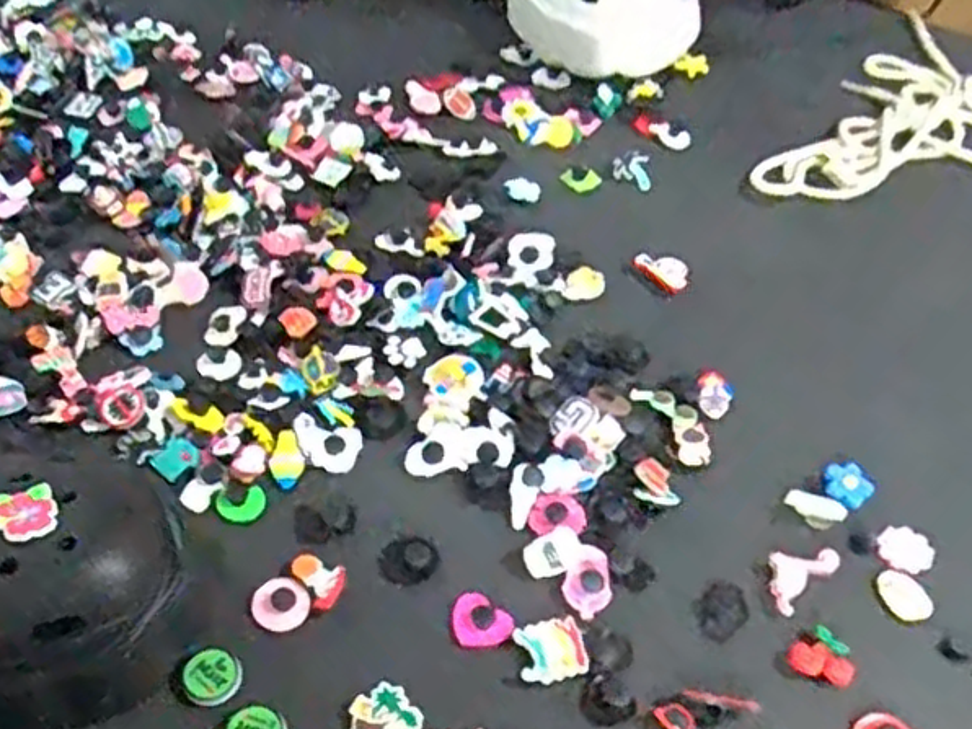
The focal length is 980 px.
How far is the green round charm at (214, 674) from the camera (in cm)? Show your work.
Edge pixels: (178, 677), (243, 677)
Actual span: about 2.8 cm
Span in the image = 243 - 178 = 65 px
Depth = focal length * actual span / span in the image = 980 * 2.8 / 65 = 42.2 cm
